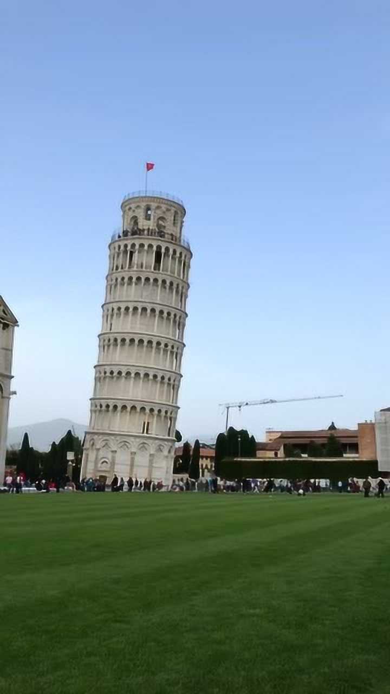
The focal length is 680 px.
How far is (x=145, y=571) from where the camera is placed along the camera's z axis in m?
10.9

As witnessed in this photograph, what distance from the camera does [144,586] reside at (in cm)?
963

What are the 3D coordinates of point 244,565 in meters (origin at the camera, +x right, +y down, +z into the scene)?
(0.86, 3.83, 11.89)

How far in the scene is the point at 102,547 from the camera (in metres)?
13.8

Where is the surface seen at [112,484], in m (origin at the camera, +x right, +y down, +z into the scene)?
(-7.65, 12.81, 63.09)

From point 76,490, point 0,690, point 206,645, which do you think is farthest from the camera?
point 76,490

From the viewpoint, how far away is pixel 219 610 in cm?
816

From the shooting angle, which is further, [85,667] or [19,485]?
[19,485]

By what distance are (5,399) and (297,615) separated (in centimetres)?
5478

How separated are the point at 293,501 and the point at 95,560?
95.0 ft

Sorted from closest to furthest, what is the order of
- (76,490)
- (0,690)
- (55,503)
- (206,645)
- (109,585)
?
(0,690) < (206,645) < (109,585) < (55,503) < (76,490)

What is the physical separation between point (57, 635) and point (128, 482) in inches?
2480

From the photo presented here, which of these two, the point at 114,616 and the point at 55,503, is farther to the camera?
the point at 55,503

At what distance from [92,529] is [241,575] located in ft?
26.6

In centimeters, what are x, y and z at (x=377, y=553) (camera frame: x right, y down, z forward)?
(378, 428, 1402)

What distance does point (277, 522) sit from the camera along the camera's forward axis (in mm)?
21766

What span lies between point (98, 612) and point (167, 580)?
2.35 metres

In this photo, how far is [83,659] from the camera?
244 inches

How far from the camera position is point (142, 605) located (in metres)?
8.40

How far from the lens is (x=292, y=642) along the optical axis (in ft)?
22.7

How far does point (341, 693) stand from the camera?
5586 mm

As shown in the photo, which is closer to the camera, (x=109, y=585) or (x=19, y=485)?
(x=109, y=585)

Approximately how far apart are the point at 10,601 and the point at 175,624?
231cm
